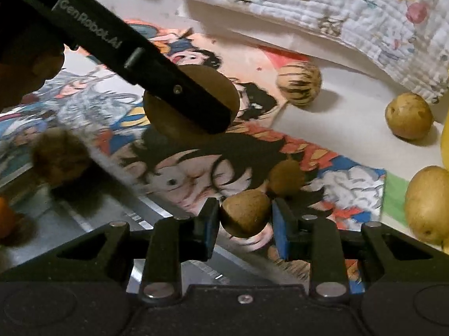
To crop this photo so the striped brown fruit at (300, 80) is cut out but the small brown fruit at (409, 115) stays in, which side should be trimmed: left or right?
left
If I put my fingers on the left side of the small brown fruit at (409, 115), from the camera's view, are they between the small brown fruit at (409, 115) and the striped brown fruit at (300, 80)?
yes
